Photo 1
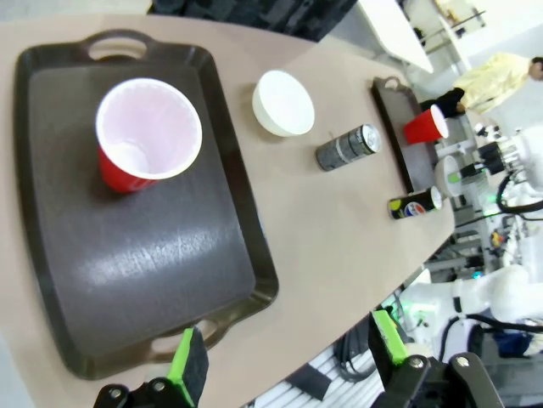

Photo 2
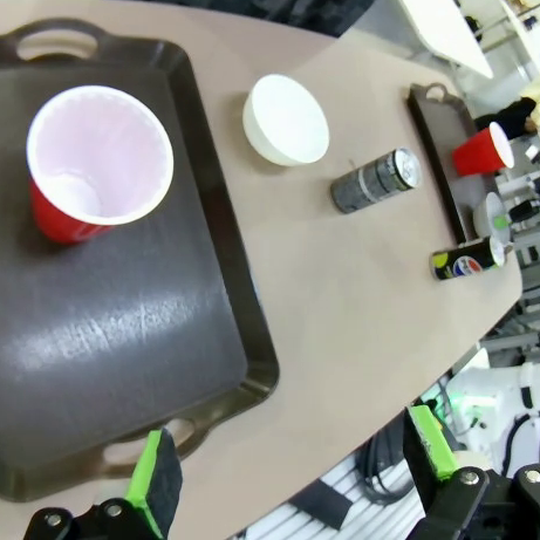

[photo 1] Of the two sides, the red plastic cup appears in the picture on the left.
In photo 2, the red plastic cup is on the left.
